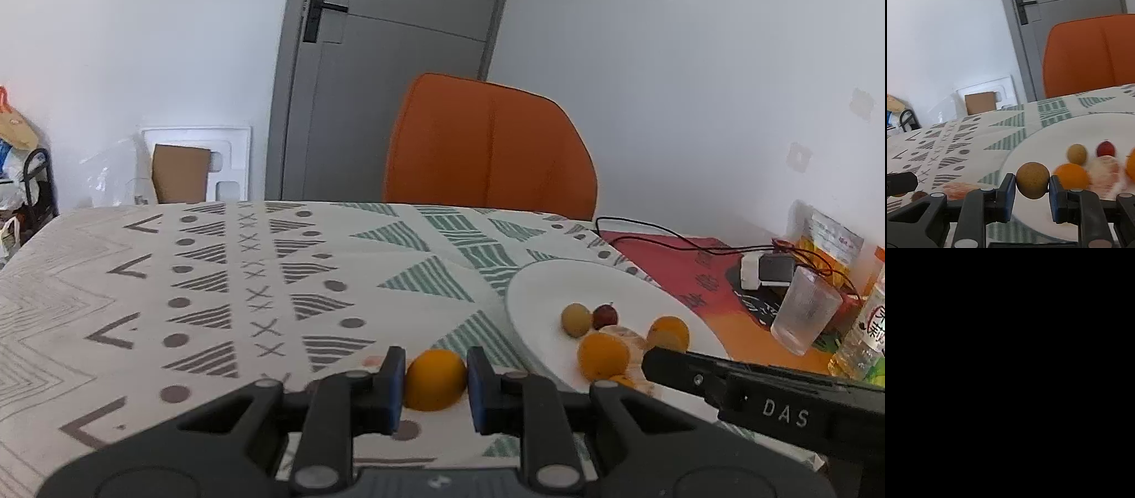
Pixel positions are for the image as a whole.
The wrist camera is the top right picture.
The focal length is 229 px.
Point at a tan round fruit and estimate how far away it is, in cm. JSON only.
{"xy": [1076, 153], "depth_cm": 26.2}
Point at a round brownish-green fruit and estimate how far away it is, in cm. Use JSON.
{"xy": [1032, 180], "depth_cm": 12.4}
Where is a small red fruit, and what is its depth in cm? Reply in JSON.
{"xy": [1106, 149], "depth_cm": 25.9}
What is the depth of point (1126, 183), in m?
0.21
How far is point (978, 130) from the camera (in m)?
0.44
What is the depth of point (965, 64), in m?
1.63
